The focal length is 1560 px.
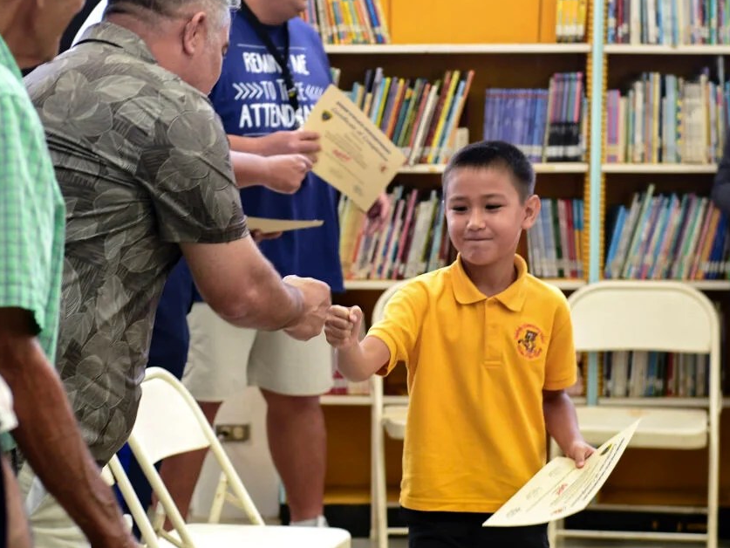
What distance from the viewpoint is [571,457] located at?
289 centimetres

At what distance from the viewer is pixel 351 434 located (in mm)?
6004

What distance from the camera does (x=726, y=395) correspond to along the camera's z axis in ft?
19.8

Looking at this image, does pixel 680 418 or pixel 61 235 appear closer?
pixel 61 235

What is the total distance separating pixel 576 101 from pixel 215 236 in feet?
11.7

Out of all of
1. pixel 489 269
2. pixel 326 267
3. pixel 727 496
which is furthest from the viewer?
pixel 727 496

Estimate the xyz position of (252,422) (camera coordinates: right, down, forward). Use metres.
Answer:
(-0.42, 0.56, 5.82)

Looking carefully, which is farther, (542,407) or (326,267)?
(326,267)

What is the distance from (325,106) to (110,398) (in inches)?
68.4

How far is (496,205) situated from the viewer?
122 inches

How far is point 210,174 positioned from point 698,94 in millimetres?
3719

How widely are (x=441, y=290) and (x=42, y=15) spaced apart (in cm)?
129

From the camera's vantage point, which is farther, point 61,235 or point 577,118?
point 577,118

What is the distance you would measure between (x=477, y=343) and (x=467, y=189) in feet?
0.99

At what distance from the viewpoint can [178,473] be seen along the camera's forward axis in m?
4.32

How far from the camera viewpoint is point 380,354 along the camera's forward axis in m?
2.98

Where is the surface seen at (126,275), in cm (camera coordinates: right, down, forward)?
(-37, 0, 237)

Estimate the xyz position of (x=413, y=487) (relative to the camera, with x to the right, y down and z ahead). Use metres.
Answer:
(0.09, 0.41, 3.02)

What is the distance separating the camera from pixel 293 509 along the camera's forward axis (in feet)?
16.0

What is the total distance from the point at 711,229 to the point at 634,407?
0.70 metres

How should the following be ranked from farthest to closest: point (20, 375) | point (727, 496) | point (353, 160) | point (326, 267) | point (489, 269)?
point (727, 496)
point (326, 267)
point (353, 160)
point (489, 269)
point (20, 375)

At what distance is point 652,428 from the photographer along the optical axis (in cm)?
522

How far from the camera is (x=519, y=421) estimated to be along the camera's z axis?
302 cm
